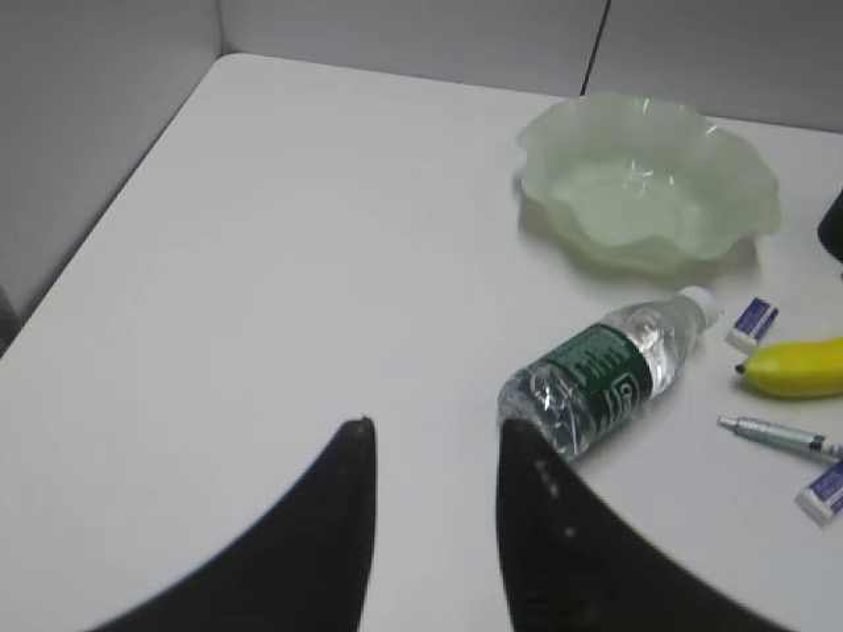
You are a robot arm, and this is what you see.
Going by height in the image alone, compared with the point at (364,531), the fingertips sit higher.
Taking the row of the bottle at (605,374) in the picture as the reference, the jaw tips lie below it.
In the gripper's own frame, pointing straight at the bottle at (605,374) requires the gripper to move down.
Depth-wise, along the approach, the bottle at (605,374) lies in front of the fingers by 23.2 cm.
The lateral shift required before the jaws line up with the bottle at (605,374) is 10.2 cm right.
